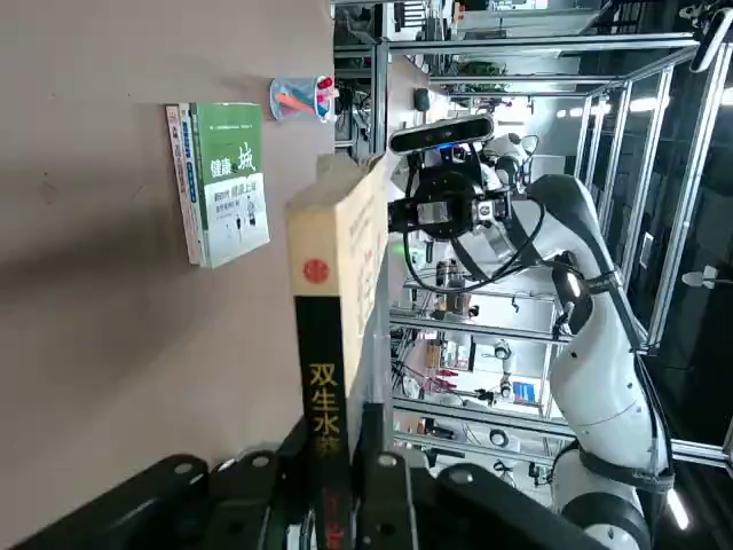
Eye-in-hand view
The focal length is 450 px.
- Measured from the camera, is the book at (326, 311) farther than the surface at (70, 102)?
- nope
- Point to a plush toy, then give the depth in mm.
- can't see any plush toy
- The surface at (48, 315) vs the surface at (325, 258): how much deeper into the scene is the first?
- approx. 370 mm
